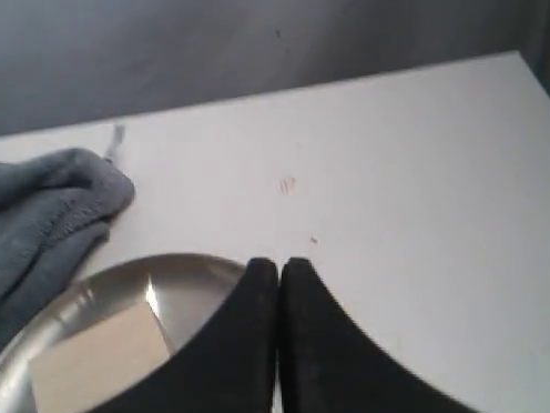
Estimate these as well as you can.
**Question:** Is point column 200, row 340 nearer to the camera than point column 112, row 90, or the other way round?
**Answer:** point column 200, row 340

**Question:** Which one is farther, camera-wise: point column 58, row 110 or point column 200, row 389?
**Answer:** point column 58, row 110

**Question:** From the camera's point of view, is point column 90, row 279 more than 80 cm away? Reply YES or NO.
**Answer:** NO

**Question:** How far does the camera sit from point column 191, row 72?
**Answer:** 92.6 cm

